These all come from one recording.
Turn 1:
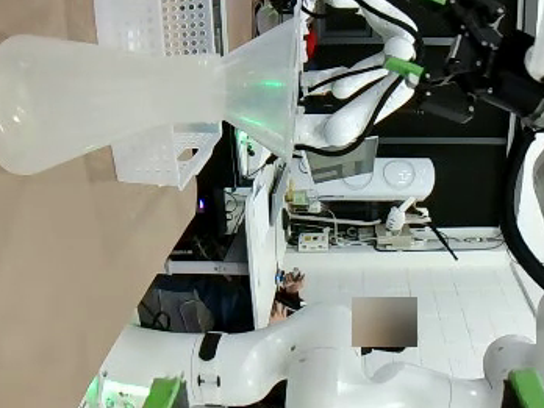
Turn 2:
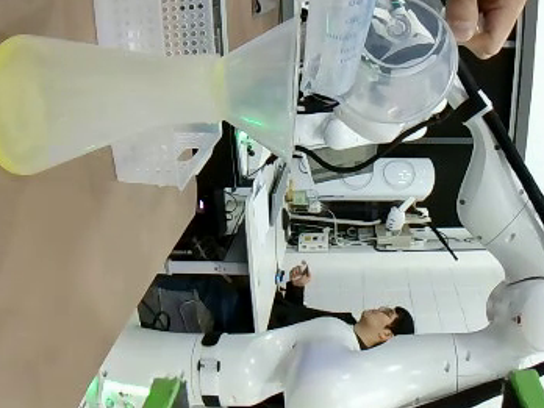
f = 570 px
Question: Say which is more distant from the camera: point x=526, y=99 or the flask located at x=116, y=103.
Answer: point x=526, y=99

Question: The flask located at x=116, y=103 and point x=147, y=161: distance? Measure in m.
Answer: around 0.23 meters

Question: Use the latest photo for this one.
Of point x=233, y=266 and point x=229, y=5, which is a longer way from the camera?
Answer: point x=233, y=266

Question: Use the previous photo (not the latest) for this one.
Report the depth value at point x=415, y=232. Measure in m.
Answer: around 4.98 meters

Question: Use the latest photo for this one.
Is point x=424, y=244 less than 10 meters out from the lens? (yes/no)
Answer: yes

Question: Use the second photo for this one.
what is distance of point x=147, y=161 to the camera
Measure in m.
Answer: around 0.59 meters

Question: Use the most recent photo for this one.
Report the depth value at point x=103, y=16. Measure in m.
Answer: around 0.53 meters

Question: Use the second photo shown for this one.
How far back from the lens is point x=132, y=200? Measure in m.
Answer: around 0.65 meters

